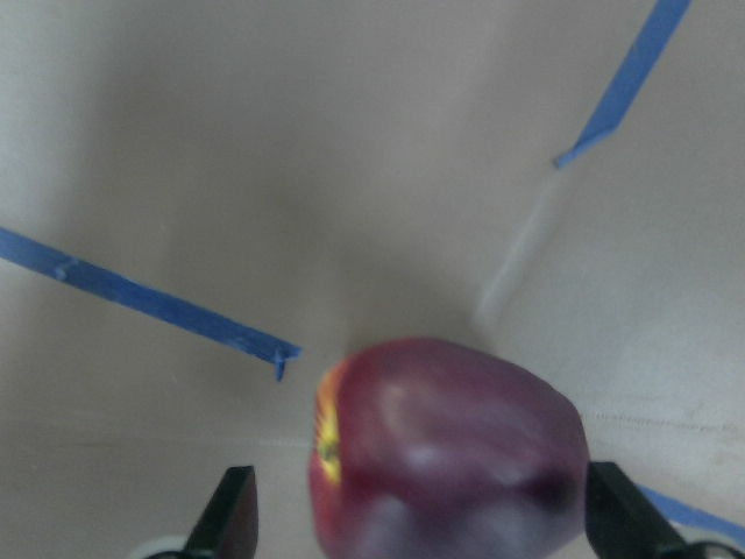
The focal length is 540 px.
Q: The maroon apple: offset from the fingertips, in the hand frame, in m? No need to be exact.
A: right: 0.01; up: 0.01; back: 0.01
